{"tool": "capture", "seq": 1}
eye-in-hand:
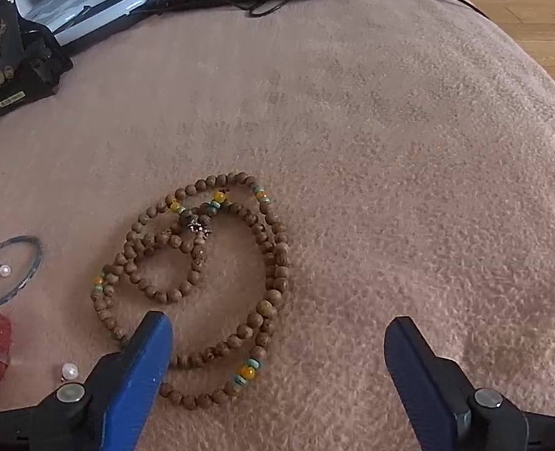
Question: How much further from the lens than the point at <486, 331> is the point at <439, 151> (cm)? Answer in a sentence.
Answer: Measured from the camera, the point at <439, 151> sits behind the point at <486, 331> by 6.1cm.

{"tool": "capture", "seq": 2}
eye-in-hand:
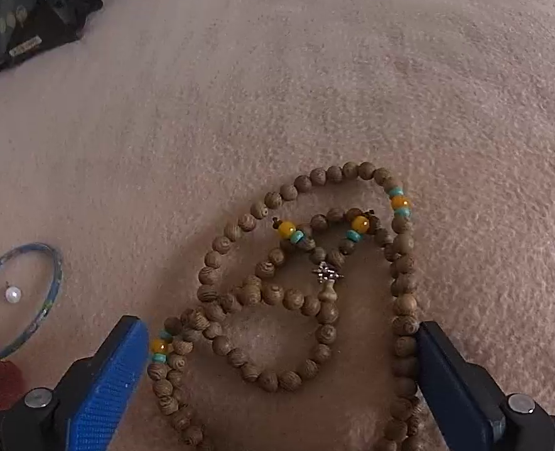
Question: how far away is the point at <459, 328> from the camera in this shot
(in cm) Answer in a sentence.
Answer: The point at <459, 328> has a depth from the camera of 11.4cm.

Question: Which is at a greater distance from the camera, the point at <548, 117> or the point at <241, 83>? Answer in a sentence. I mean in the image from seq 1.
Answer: Out of the point at <548, 117> and the point at <241, 83>, the one further from the camera is the point at <241, 83>.

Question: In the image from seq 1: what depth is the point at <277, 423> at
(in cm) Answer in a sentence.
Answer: In camera coordinates, the point at <277, 423> has a depth of 14.1cm.

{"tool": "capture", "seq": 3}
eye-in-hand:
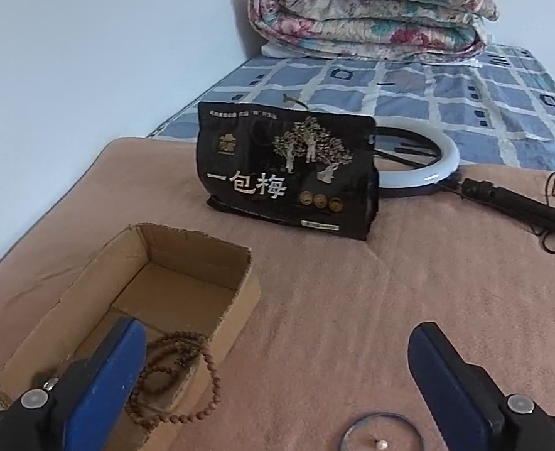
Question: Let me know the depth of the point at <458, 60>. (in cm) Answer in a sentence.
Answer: The point at <458, 60> appears at a camera distance of 100.5cm.

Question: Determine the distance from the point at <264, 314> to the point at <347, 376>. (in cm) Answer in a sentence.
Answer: In the real scene, the point at <264, 314> and the point at <347, 376> are separated by 11.2cm, point to point.

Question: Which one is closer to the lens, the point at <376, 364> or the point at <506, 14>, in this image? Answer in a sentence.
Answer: For the point at <376, 364> versus the point at <506, 14>, closer to the camera is the point at <376, 364>.

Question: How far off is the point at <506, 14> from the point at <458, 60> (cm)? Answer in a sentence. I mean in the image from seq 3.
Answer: The distance separating the point at <458, 60> and the point at <506, 14> is roughly 53.9cm.

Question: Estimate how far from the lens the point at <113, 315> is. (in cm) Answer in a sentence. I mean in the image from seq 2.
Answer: The estimated depth of the point at <113, 315> from the camera is 14.5cm.

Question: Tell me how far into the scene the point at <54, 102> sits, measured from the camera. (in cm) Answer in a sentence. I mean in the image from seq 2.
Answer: By my estimate, the point at <54, 102> is 24.1cm from the camera.

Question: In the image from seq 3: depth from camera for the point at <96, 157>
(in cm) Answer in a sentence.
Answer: The depth of the point at <96, 157> is 69.8cm.

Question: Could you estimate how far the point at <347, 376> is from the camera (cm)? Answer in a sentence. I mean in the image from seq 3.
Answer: The image puts the point at <347, 376> at a depth of 33.1cm.

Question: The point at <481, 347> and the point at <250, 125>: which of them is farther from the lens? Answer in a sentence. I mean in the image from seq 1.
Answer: Of the point at <481, 347> and the point at <250, 125>, the more remote from the camera is the point at <250, 125>.

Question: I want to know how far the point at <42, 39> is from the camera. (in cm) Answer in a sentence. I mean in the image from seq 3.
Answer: The image puts the point at <42, 39> at a depth of 51.1cm.

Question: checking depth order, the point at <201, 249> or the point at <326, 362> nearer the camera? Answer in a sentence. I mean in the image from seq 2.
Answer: Of the point at <201, 249> and the point at <326, 362>, the shallower in depth is the point at <326, 362>.

